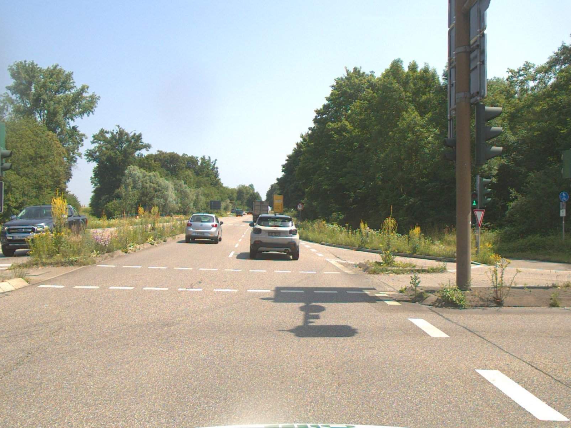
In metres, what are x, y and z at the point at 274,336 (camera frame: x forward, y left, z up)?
(7.49, 0.14, -1.52)

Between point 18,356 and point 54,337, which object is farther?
point 54,337

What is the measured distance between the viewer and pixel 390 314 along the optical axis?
9333mm

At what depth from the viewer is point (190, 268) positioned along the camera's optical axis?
54.9 ft

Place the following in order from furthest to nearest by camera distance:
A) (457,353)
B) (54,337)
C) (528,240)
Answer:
(528,240) → (54,337) → (457,353)

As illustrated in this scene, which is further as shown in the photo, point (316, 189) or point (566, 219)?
point (316, 189)

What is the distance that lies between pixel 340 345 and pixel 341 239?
23.7 meters

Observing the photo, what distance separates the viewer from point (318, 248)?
29159 mm

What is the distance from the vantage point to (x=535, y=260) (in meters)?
24.7

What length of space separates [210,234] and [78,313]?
19.1m

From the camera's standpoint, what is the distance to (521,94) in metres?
49.2

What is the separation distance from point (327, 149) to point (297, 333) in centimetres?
4698

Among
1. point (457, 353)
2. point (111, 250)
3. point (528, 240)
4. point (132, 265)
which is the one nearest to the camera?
point (457, 353)

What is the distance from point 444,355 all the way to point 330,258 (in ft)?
54.0

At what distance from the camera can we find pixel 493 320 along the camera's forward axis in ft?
30.0

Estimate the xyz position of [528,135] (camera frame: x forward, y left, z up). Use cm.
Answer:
(3400, -1427, 440)

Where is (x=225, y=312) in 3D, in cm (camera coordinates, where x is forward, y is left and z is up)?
(924, 97, -151)

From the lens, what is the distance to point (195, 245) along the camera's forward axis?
27.8 metres

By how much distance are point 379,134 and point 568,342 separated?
35004 millimetres

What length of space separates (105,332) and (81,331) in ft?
1.15

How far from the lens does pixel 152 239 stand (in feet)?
85.7

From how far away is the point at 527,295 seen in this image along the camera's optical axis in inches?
425

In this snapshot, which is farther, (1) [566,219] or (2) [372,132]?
(2) [372,132]
